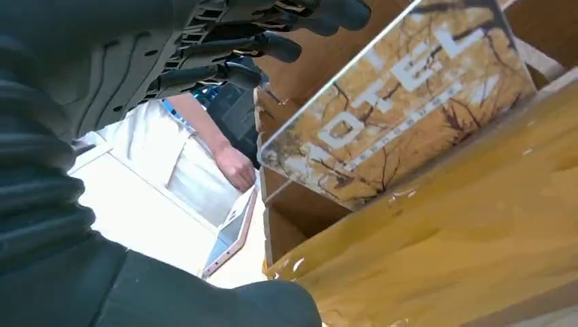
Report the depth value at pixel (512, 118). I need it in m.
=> Approximately 0.08 m
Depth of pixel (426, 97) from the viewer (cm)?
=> Approximately 7 cm
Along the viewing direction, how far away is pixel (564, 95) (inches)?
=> Approximately 3 in
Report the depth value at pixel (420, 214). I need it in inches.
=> Approximately 3 in
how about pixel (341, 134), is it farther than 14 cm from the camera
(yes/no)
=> No
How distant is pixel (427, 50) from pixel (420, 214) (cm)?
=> Approximately 5 cm
